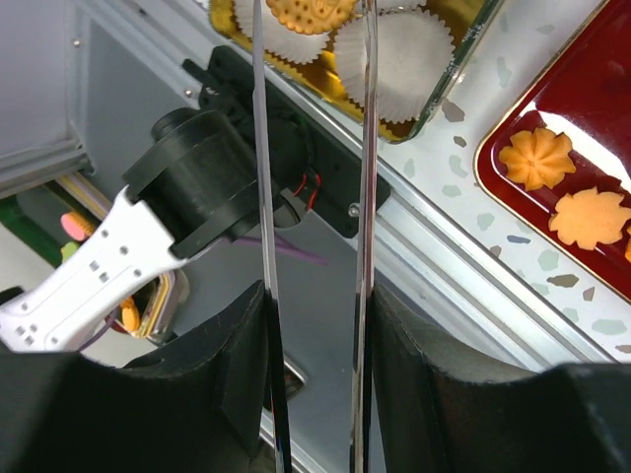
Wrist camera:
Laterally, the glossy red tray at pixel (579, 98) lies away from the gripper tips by 15.4 cm to the right.
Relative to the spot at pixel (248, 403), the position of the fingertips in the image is higher.
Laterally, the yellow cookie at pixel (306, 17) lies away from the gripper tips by 0.7 cm to the left.
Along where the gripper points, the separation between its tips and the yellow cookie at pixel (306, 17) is 12.5 cm.
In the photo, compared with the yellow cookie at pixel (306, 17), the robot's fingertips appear lower.
